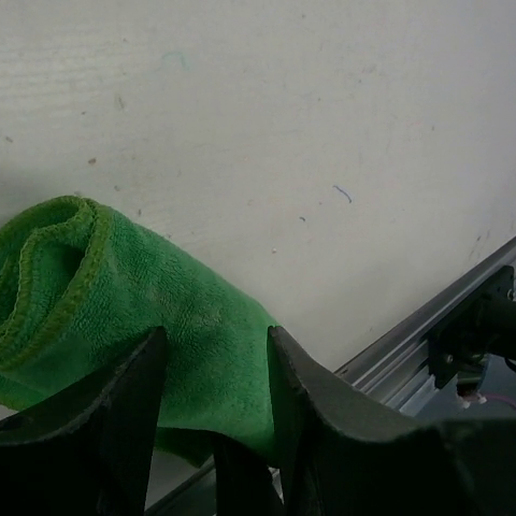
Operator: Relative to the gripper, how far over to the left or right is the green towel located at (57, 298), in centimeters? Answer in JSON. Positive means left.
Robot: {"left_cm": 5.0}
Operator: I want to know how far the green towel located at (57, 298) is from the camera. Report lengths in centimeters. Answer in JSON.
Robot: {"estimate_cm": 13.3}
